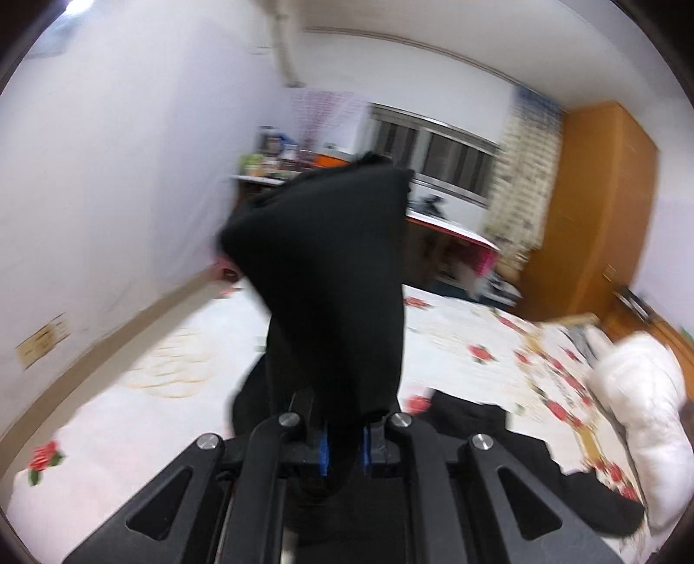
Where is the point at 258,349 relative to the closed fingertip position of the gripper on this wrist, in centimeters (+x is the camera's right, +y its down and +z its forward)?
(-17.2, 6.9, 38.9)

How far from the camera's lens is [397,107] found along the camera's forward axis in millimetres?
1522

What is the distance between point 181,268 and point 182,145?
648 millimetres

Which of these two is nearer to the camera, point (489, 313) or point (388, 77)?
point (489, 313)

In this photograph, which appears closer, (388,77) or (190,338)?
(190,338)

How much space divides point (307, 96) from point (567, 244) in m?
2.05

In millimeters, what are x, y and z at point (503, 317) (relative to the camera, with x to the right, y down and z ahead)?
(792, 98, 1144)

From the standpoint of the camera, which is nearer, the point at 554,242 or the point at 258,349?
the point at 258,349

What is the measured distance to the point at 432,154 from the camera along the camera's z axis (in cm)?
169.0

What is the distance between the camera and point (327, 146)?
5.408 feet

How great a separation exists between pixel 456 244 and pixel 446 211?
0.35m

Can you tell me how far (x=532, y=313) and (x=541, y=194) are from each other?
882 millimetres

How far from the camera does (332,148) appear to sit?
1676 mm

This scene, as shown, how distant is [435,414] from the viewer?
42.6cm

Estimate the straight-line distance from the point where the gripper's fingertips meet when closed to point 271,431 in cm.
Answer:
6.2

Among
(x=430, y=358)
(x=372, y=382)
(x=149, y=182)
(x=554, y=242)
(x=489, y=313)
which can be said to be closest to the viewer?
(x=372, y=382)

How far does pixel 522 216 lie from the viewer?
157.3 centimetres

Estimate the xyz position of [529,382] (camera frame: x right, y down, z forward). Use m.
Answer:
(0.612, 0.279, 0.688)

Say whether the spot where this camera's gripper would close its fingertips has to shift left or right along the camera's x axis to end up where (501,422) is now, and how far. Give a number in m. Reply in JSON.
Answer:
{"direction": "right", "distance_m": 0.312}

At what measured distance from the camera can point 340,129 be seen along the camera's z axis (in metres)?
1.62

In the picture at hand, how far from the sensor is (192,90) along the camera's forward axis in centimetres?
78.5

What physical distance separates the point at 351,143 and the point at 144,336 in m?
1.76

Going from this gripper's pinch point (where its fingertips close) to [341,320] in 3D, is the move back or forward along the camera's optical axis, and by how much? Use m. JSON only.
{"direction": "back", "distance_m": 0.067}

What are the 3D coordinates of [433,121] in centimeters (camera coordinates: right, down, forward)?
(65.1, -127.2, 154.5)

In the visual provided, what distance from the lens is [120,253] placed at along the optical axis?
79.7 cm

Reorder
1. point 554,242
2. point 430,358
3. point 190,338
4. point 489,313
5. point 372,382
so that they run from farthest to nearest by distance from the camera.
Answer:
point 554,242 → point 489,313 → point 430,358 → point 190,338 → point 372,382

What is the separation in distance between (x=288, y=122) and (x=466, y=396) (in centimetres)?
197.2
